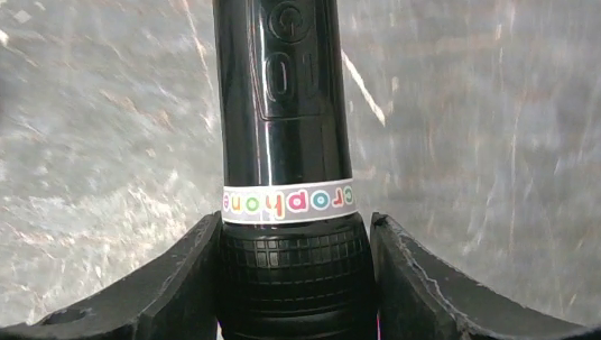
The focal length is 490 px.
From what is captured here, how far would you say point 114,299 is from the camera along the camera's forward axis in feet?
0.28

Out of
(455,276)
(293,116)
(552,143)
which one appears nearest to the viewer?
(455,276)

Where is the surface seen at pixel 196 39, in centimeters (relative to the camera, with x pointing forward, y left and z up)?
(29.3, 6.2, 7.9)

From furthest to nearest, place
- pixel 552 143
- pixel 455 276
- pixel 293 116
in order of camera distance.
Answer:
pixel 552 143 > pixel 293 116 > pixel 455 276

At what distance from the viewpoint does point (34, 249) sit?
0.28 meters

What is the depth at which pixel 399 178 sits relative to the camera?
0.28 metres

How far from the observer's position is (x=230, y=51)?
12.1 centimetres

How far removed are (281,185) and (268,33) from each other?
0.04 meters

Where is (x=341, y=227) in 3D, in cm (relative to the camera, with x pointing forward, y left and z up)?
(11.9, -1.0, -1.4)

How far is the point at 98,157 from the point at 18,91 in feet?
0.22

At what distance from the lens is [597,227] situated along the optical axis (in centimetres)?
26.6

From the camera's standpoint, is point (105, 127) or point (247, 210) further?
point (105, 127)

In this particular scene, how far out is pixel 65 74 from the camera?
0.968ft

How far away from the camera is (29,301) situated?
280 mm

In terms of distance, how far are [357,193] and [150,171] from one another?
121 mm

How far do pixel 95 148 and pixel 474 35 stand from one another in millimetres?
234

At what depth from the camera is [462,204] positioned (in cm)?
27.2

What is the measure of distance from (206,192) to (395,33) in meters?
0.14

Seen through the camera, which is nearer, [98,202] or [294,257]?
[294,257]

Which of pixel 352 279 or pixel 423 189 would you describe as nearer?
pixel 352 279

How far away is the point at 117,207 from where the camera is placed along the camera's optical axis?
0.930 feet

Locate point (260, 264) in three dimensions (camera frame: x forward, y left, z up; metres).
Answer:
(0.115, 0.009, -0.022)

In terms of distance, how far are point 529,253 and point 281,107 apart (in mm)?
209
